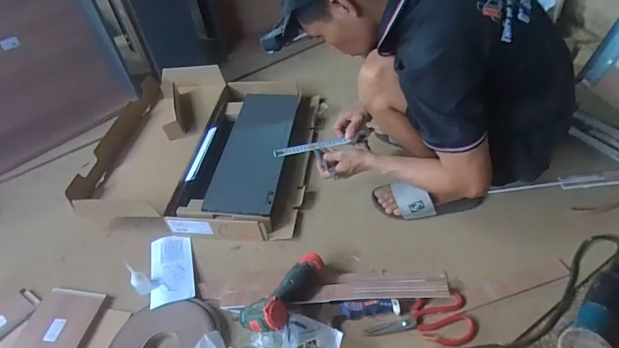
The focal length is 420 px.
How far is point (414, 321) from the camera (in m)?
0.84
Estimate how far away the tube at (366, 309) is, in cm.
87.6
